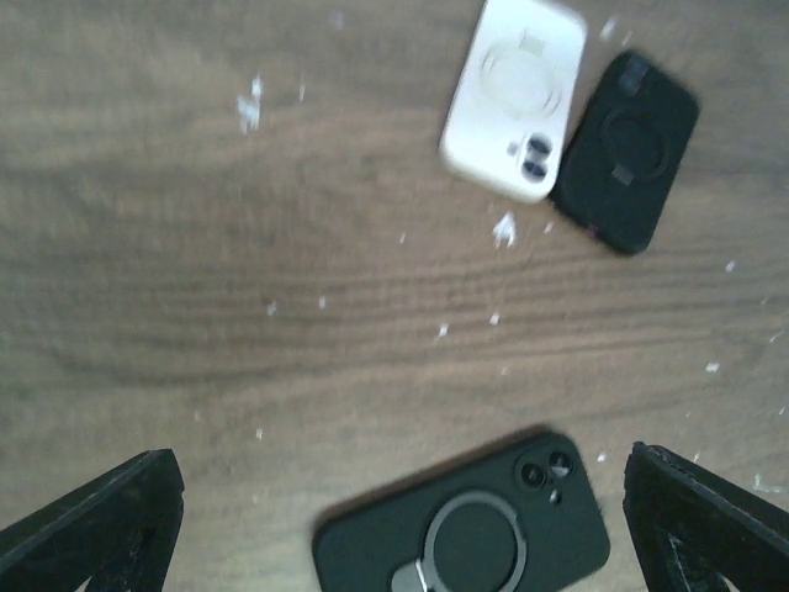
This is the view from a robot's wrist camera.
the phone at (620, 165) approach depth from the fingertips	25.6 centimeters
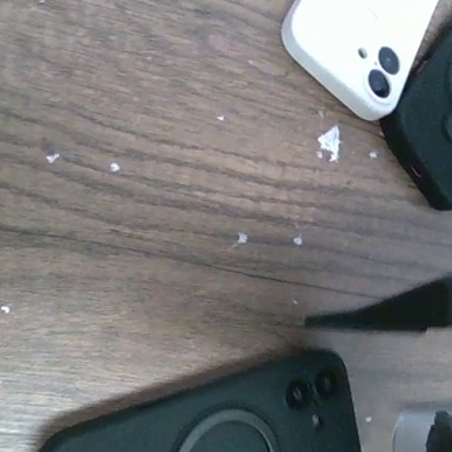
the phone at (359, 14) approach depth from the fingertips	23.7 centimeters
